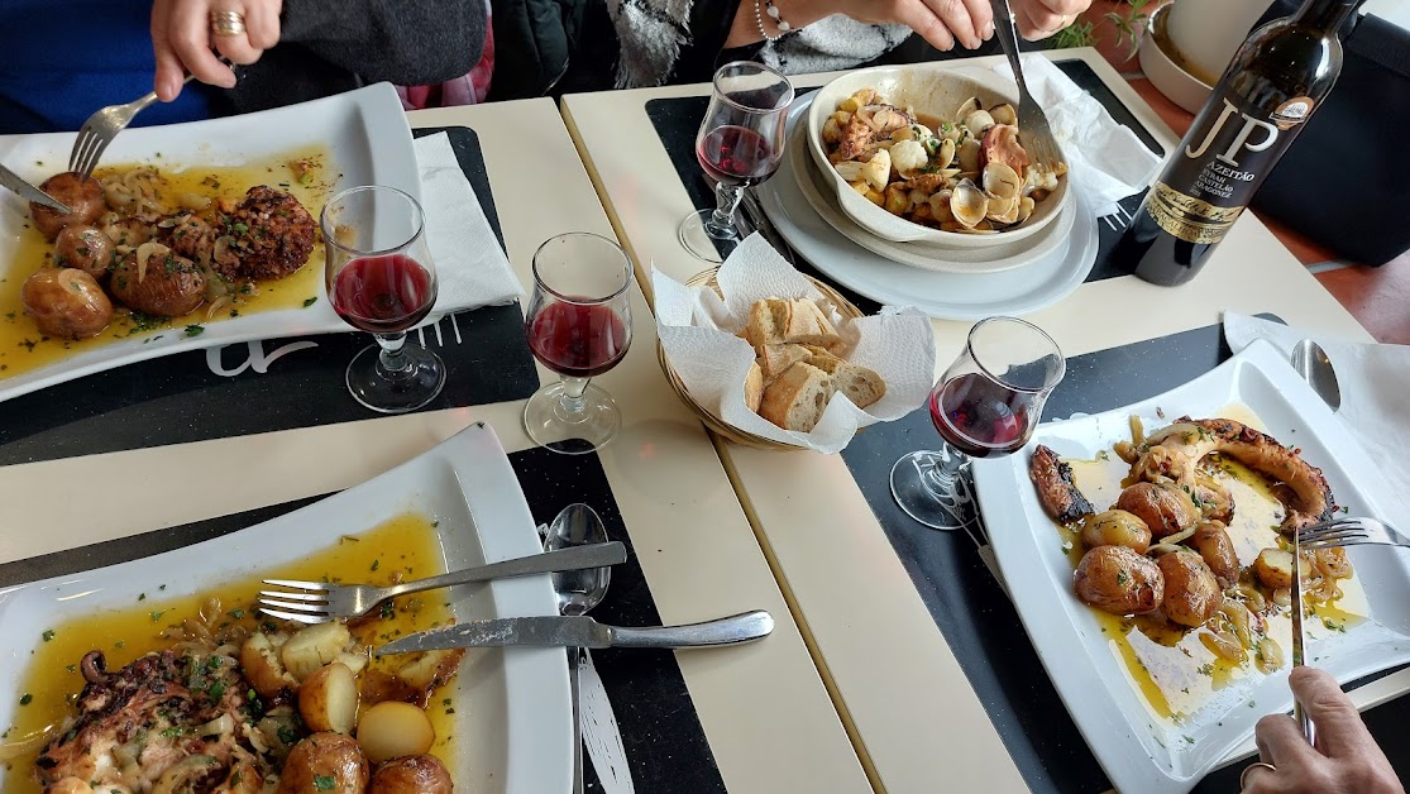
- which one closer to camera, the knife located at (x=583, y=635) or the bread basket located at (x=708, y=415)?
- The knife sits closer.
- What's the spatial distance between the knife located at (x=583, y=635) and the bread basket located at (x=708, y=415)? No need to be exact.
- ~16 centimetres
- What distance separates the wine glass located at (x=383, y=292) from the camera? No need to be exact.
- Somewhere near 66 centimetres.
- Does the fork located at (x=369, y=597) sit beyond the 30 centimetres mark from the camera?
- Yes
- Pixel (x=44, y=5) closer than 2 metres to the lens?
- Yes
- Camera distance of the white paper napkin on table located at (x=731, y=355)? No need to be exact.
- It's 66 centimetres away.
